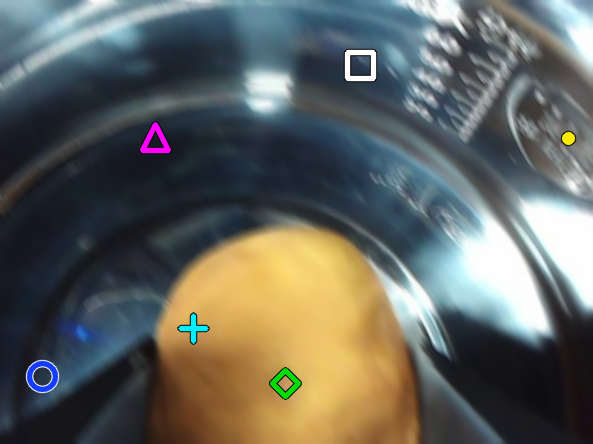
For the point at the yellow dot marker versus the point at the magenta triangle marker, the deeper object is the point at the magenta triangle marker.
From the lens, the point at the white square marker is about 5.0 inches away.
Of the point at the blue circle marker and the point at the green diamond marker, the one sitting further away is the point at the blue circle marker.
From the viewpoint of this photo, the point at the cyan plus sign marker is 4.3 inches away.
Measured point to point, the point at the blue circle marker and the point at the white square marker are 5.2 inches apart.
